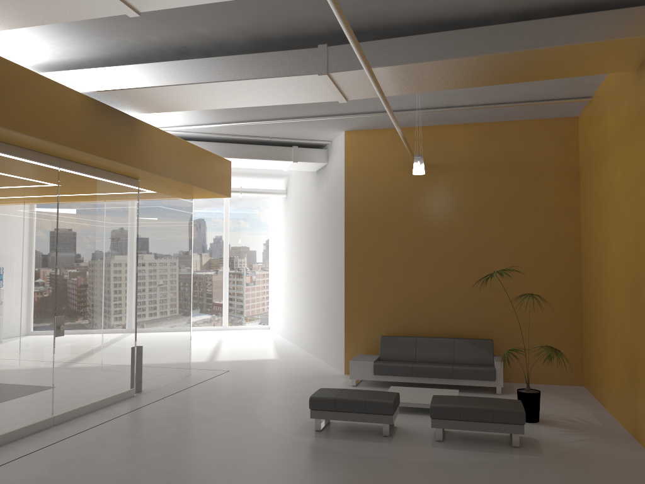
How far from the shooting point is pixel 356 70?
595 cm

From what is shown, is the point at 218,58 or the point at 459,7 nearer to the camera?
the point at 459,7

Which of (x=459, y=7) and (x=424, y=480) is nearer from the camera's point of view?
(x=424, y=480)

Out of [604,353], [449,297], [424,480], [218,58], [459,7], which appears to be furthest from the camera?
[449,297]

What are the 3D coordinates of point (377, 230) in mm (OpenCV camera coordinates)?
(1006, -213, 10198)

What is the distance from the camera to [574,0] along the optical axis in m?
5.38

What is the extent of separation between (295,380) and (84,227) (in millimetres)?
4335

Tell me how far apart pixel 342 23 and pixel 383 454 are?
13.7 ft

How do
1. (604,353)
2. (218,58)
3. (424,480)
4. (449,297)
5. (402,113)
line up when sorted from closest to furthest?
(424,480) < (218,58) < (604,353) < (402,113) < (449,297)

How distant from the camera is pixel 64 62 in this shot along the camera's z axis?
276 inches

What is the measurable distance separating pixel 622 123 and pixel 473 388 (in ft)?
15.1

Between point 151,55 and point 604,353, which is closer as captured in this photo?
point 151,55

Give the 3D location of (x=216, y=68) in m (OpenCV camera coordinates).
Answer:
(-1.20, -1.97, 6.34)

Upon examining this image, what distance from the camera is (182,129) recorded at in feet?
34.0

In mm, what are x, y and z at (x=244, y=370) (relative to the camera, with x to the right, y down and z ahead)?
(-1470, 2434, 10554)

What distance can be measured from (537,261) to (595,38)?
484 centimetres

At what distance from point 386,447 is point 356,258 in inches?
184

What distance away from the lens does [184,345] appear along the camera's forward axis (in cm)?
989

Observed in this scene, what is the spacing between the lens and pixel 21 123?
18.7 feet

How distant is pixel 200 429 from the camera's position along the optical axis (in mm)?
6662

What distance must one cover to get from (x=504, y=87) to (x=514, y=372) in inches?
186

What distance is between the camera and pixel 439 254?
9.89 m

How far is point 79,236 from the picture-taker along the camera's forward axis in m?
7.28
